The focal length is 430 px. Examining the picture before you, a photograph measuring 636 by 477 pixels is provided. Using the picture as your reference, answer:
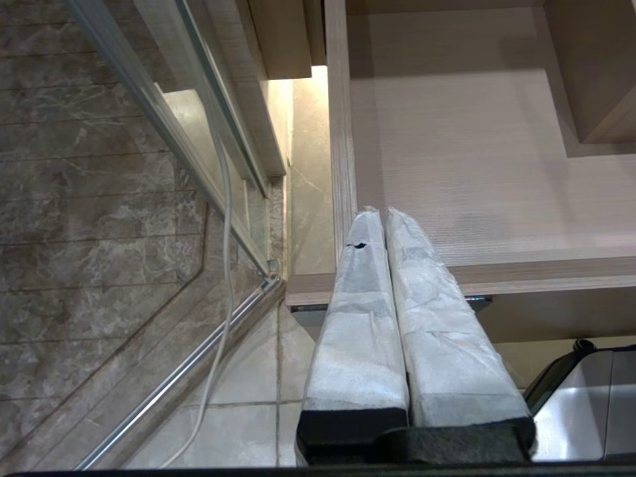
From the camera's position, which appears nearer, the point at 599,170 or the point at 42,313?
the point at 599,170

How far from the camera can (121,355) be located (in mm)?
634

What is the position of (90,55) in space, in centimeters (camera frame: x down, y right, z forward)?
(-33.5, -41.9, 81.8)

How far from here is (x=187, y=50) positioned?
15.19 inches

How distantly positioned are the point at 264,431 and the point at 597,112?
22.43 inches

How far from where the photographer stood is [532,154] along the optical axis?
1.473 feet

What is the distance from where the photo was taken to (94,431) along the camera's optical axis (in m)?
0.595

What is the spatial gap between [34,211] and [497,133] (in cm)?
72.9

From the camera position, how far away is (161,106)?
30.2cm

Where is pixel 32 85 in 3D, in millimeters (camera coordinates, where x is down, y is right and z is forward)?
(-288, -540, 844)

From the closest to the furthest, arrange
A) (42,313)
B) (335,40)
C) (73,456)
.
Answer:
(335,40) < (73,456) < (42,313)

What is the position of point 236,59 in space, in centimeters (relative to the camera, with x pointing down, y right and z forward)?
(-19.3, -9.0, 47.6)

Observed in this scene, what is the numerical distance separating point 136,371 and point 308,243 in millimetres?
316

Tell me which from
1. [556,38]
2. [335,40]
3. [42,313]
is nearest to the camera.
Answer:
[335,40]

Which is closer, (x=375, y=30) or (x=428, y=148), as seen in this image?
(x=428, y=148)

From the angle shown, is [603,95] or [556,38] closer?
[603,95]

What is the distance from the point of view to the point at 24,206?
74.7 cm

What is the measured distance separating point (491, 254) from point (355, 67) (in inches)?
10.47

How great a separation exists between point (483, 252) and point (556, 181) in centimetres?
11.6

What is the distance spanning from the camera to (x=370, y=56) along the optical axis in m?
0.509

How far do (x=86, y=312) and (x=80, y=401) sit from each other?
128 millimetres

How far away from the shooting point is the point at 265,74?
1.844 ft

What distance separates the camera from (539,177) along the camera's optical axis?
43.9cm
